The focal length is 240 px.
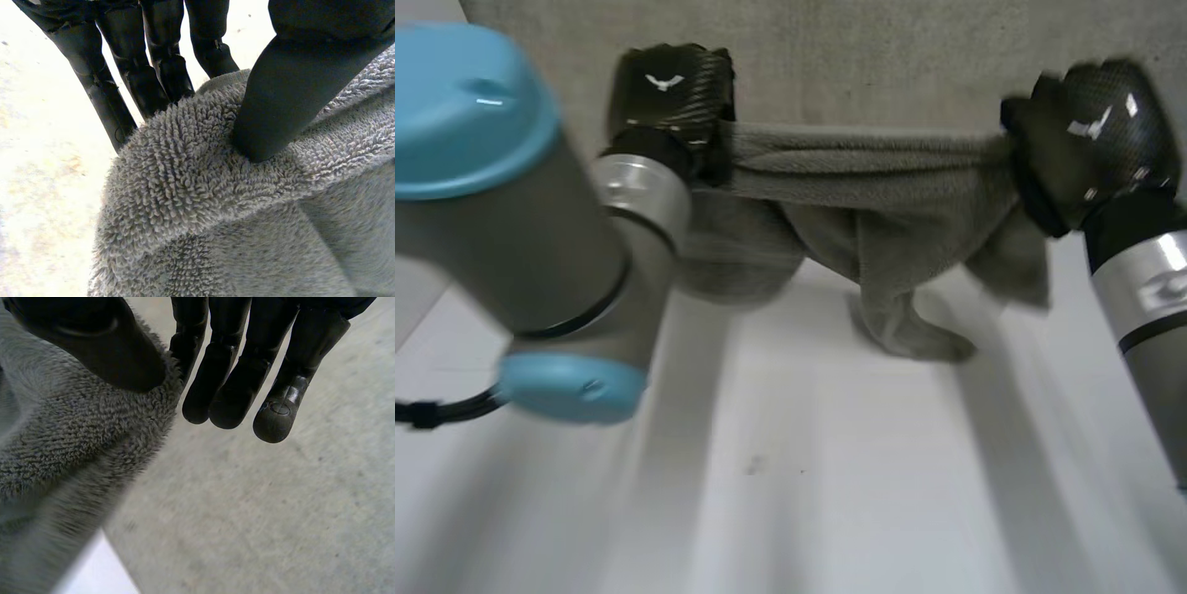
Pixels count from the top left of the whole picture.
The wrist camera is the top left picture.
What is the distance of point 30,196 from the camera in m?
0.569

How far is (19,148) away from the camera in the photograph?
1.878ft

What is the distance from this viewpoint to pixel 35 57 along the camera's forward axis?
0.594 m

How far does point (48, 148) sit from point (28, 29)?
30.1 cm

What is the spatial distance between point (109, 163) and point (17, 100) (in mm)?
264

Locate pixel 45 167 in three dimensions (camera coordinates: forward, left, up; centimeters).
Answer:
(58.1, 36.7, -4.2)

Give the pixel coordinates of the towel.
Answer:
(216, 211)

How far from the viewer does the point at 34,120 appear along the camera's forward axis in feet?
1.913

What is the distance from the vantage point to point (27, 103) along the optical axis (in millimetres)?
583

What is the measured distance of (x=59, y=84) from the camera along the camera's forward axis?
1.967 ft

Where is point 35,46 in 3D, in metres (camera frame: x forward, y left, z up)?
(0.595, 0.403, 0.257)

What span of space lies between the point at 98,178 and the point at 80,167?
0.053 meters

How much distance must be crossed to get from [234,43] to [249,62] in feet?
0.223

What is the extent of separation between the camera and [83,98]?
60.9cm

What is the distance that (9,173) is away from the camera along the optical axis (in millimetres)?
564
